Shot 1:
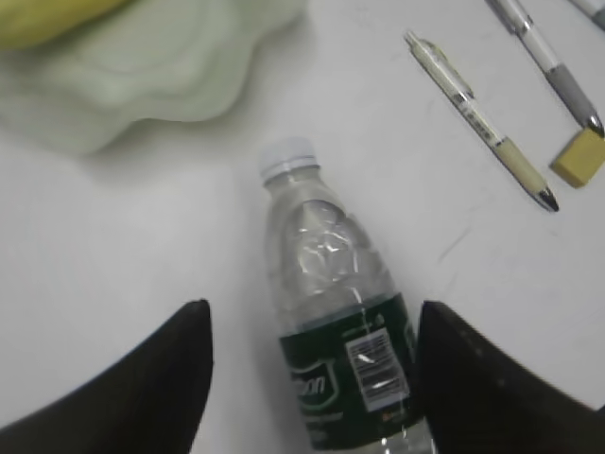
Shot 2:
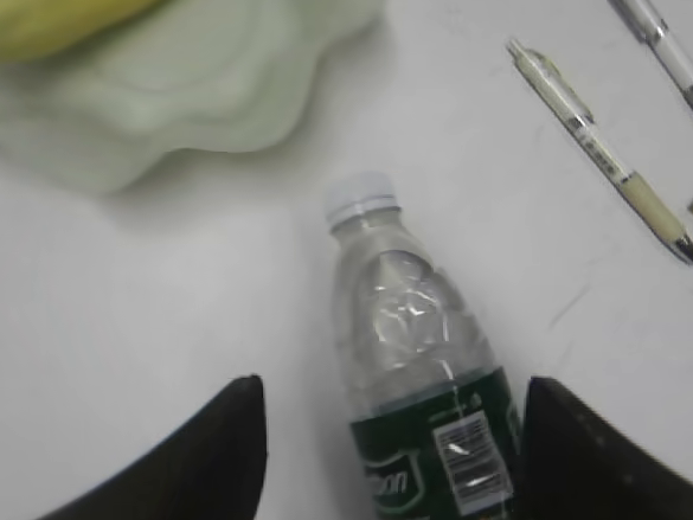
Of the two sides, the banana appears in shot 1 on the left.
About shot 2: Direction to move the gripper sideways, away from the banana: right.
